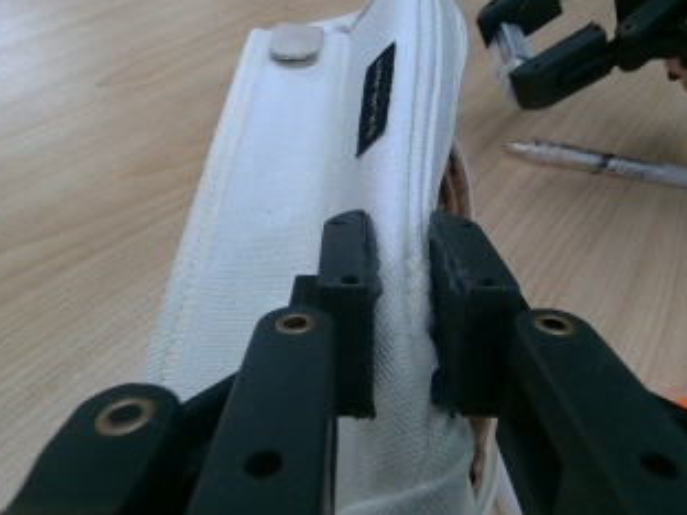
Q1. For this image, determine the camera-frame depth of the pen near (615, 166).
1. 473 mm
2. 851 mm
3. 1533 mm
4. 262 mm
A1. 4

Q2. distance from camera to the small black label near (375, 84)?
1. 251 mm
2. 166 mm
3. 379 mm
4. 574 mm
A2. 2

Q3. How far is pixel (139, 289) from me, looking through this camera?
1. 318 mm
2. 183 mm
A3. 2

